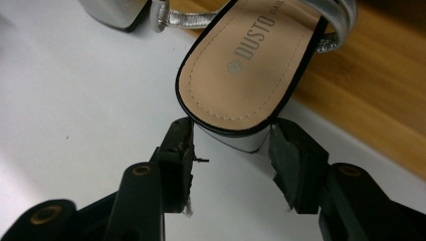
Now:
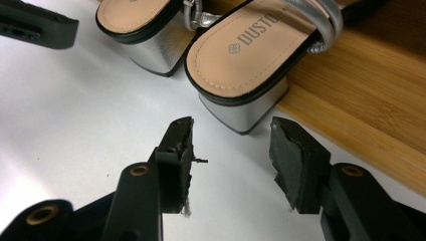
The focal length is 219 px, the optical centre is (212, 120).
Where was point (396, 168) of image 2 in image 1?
[352, 121]
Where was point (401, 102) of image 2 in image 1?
[362, 57]
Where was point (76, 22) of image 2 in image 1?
moved
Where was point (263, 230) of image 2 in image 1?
[226, 185]
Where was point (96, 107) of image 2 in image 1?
[55, 68]
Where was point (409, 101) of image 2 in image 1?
[369, 56]
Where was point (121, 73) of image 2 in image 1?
[80, 31]
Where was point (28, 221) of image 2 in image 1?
on the gripper
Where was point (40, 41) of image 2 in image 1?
moved
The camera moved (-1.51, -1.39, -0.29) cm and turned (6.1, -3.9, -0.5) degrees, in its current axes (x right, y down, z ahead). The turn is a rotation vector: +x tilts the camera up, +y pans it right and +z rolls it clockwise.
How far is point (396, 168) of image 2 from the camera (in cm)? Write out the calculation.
Same point in image 1: (352, 121)
Lens distortion: small
Without the rotation = (352, 121) rotated by (-6.1, 3.9, 0.5) degrees = (375, 146)
Disparity in y = 146 - 168 = -22 px
Pixels from centre = 146 - 120 = 26 px
Depth = (focal length * move down - pixels from centre * move ahead) / disparity = (219 * (-1.39) - 26 * (-0.29)) / (-22) = (-304.41 - (-7.54)) / (-22) = -296.87 / (-22) = 13.5 cm
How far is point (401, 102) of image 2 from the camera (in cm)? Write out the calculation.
Same point in image 1: (362, 57)
Lens distortion: small
Without the rotation = (362, 57) rotated by (-6.1, 3.9, 0.5) degrees = (381, 80)
Disparity in y = 80 - 102 = -22 px
Pixels from centre = 80 - 120 = -40 px
Depth = (focal length * move down - pixels from centre * move ahead) / disparity = (219 * (-1.39) - (-40) * (-0.29)) / (-22) = (-304.41 - 11.6) / (-22) = -316.01 / (-22) = 14.4 cm
